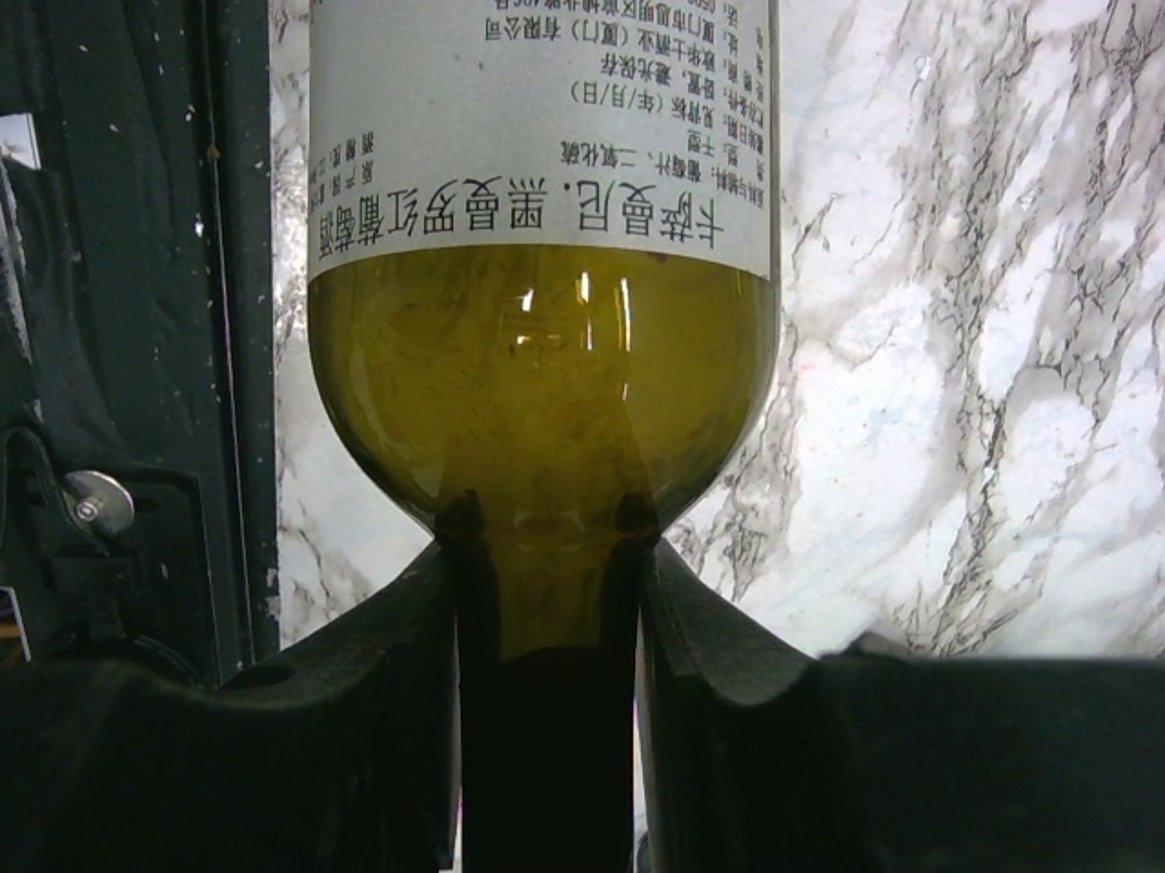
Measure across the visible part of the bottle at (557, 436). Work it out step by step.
Real span ~ 5.9 cm
Endpoints: (341, 436), (741, 436)
Apparent span = 741 - 341 = 400 px
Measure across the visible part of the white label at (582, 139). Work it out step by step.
Real span ~ 6.3 cm
Endpoints: (312, 139), (770, 139)
Apparent span = 770 - 312 = 458 px
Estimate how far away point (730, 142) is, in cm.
9.1
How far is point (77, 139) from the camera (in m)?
0.225
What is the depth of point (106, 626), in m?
0.292
